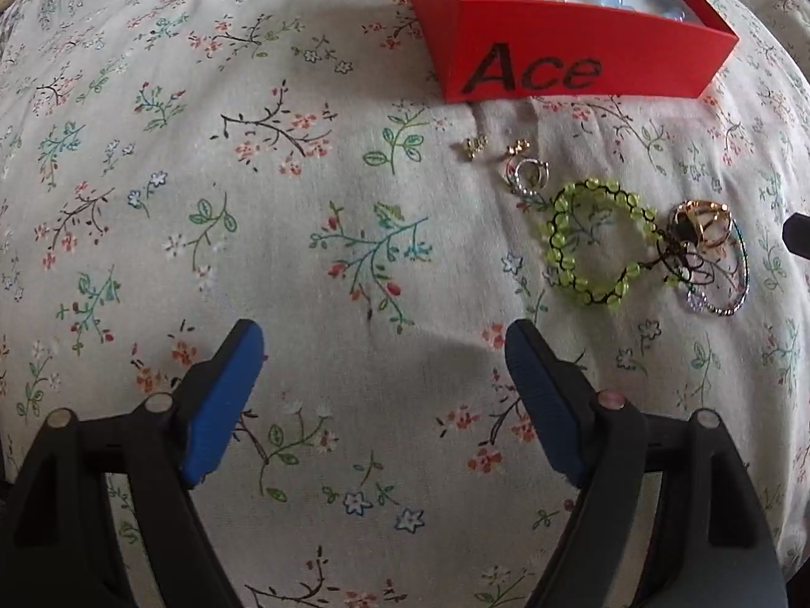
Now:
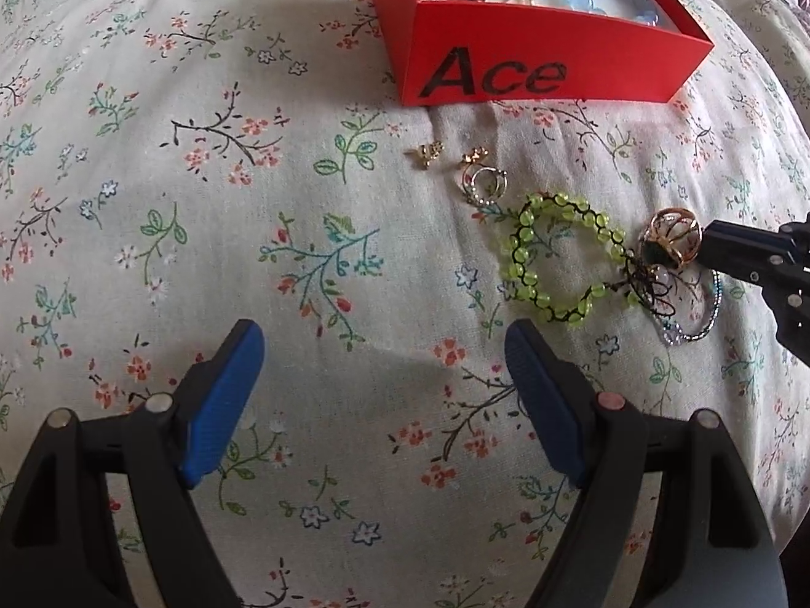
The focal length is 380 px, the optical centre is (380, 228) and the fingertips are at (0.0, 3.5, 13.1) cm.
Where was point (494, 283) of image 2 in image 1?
[538, 270]
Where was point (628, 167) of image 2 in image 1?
[663, 160]
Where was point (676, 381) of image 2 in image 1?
[715, 368]
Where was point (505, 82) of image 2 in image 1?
[543, 77]
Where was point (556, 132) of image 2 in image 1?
[593, 125]
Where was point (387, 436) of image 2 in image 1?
[435, 419]
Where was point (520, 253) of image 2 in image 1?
[557, 238]
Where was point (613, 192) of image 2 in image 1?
[649, 184]
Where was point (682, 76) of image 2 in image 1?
[711, 71]
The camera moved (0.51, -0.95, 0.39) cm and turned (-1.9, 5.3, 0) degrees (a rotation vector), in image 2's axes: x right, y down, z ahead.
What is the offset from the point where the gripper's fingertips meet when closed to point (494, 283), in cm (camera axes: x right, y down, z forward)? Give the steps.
Same point in image 1: (538, 270)
Lens distortion: small
Corrected for the turn = (538, 270) rotated by (1.9, -5.3, 0) degrees = (498, 256)
Disparity in y = 256 − 283 = -27 px
Pixels from centre = 256 − 228 = 28 px
Depth = (focal length × move down − pixels from centre × move ahead) / disparity = (380 × (-0.95) − 28 × 0.39) / (-27) = (-361 − 10.92) / (-27) = -371.92 / (-27) = 13.8 cm
Right of the camera ≈ 4.3 cm
Down from the camera ≈ 2.1 cm
Offset = (right, down, depth) − fingertips = (4.3, 2.1, 13.8) − (0.0, 3.5, 13.1) = (4.3, -1.4, 0.7) cm
Between the fingers? maybe
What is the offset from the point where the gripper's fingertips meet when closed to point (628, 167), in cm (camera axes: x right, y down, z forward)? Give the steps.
Same point in image 1: (663, 160)
Lens distortion: too large to triangulate
Depth by eye ≈ 15.5 cm
Right of the camera ≈ 12.1 cm
Down from the camera ≈ -3.0 cm
Offset = (right, down, depth) − fingertips = (12.1, -3.0, 15.5) − (0.0, 3.5, 13.1) = (12.1, -6.5, 2.4) cm
Between the fingers? no
